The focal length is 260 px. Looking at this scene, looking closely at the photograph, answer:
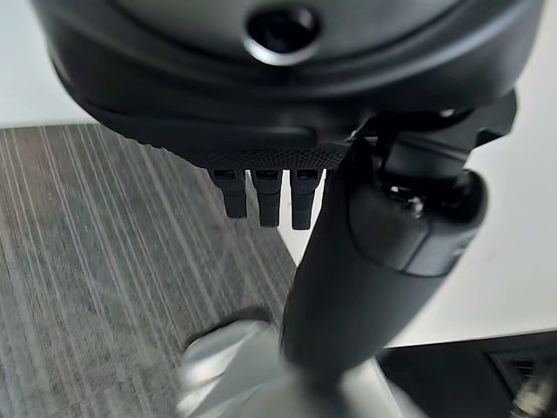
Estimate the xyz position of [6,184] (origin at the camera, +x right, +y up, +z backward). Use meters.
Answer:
(-0.601, 0.074, -0.544)

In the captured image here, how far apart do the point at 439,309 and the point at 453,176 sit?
0.483 meters

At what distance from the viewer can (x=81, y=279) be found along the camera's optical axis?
53.4cm

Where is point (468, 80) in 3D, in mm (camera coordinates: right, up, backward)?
(31, 24, -45)

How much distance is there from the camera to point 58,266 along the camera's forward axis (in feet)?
1.725

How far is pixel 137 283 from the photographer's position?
57.4cm

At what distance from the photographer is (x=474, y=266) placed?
38.9 centimetres

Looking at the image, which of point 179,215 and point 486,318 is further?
point 179,215

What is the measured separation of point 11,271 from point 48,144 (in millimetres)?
305

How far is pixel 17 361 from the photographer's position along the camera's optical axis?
444 mm

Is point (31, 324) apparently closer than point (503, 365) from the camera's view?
No

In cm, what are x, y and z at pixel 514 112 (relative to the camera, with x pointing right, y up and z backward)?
(5.4, 2.6, -6.3)

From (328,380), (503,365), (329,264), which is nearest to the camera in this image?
(329,264)

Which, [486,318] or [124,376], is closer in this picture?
[486,318]

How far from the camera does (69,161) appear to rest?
2.029ft

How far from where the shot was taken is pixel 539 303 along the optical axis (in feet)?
1.111

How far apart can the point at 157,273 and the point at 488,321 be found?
63.6 centimetres

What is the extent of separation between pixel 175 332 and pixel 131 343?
0.080 m

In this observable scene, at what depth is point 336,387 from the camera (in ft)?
0.302

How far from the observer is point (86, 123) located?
26.62 inches

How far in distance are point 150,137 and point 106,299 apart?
61.7cm

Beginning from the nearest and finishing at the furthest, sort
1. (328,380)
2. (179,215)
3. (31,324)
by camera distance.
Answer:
(328,380) → (31,324) → (179,215)

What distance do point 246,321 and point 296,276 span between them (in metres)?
0.612
